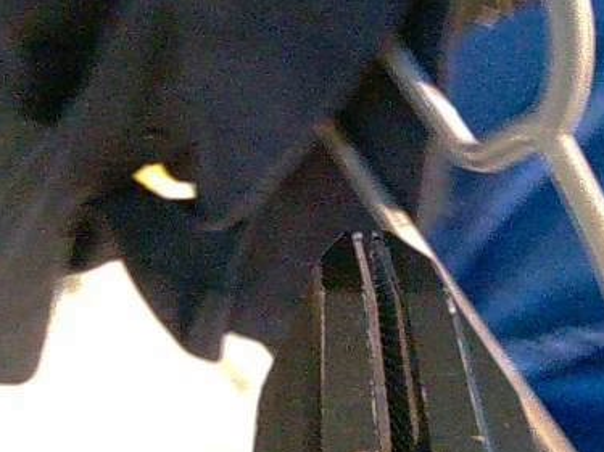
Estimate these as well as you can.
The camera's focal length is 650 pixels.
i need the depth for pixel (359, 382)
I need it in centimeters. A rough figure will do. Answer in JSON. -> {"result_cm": 7}
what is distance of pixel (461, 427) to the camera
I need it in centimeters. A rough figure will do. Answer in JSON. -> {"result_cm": 7}
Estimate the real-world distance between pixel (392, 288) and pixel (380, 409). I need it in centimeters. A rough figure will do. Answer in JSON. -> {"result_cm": 2}
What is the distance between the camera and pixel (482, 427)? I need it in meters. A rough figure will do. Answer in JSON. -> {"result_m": 0.07}
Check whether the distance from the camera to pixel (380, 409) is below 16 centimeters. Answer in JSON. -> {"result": true}
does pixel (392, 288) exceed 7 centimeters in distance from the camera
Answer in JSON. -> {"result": true}
